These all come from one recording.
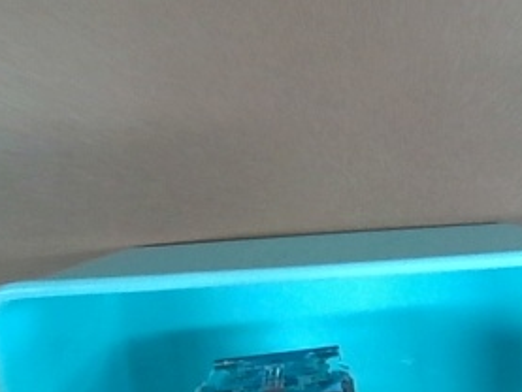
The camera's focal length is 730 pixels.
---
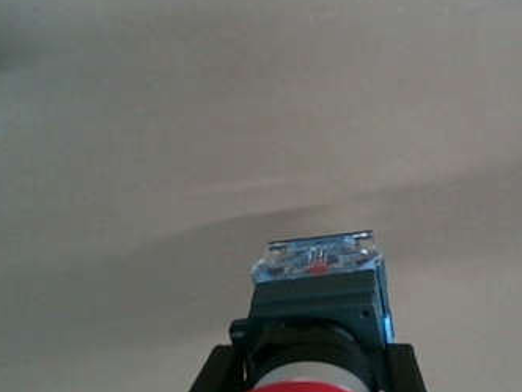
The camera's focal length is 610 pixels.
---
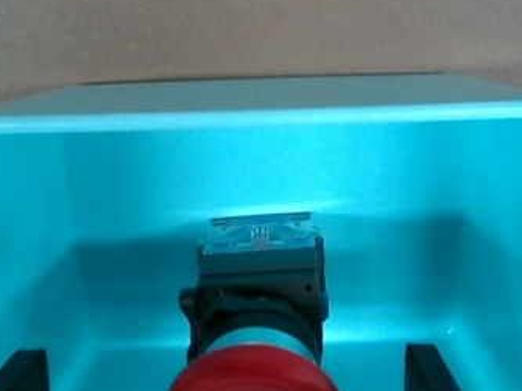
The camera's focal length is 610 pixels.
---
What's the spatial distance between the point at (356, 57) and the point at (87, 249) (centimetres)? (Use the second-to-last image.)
About 12.0 centimeters, straight-line.
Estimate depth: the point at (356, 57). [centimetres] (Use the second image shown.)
It's 20.1 centimeters away.
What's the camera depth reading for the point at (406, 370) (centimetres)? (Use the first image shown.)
22.7 centimeters.
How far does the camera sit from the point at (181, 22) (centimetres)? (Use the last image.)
Looks like 17.6 centimeters.
